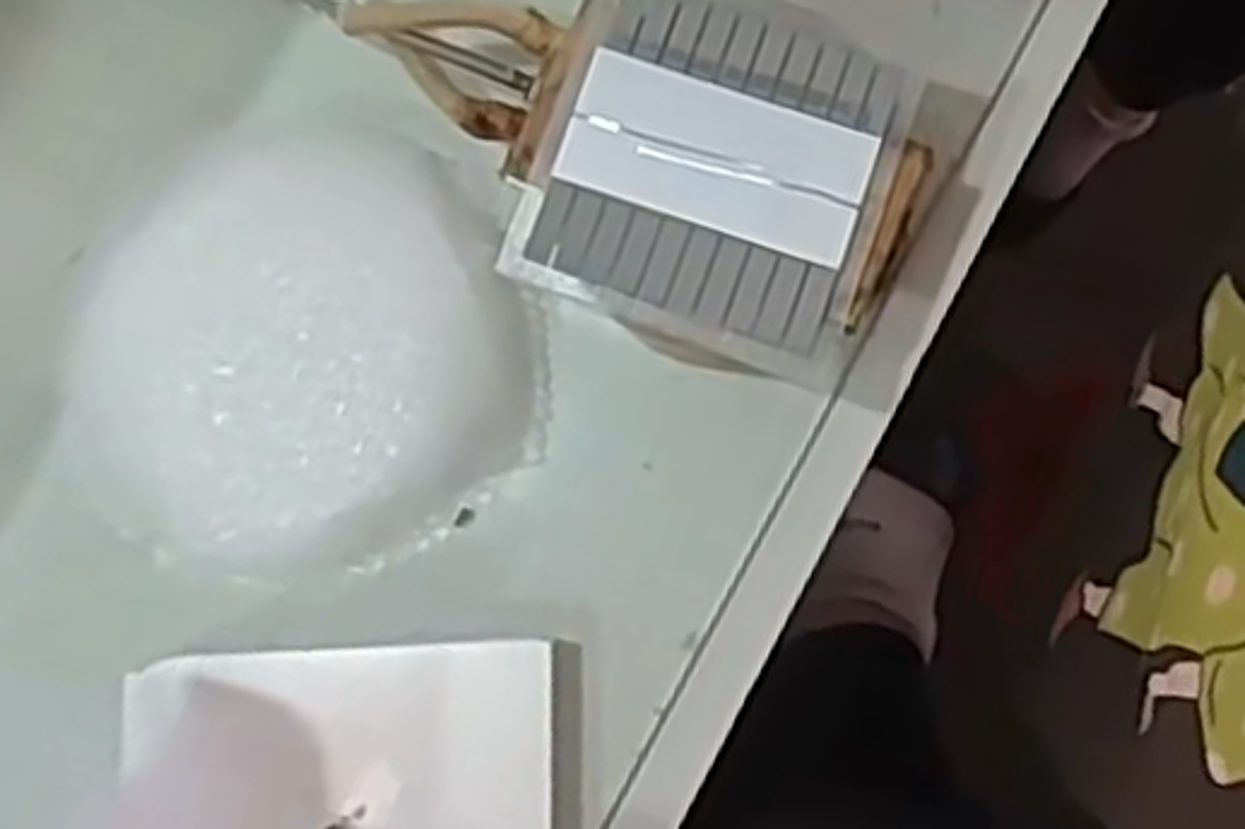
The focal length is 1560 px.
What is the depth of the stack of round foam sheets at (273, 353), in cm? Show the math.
Edge pixels: (65, 353), (539, 353)
Physical size ≈ 12.7 cm
Apparent size = 539 - 65 = 474 px
Distance = focal length · physical size / apparent size = 1560 · 12.7 / 474 = 41.8 cm
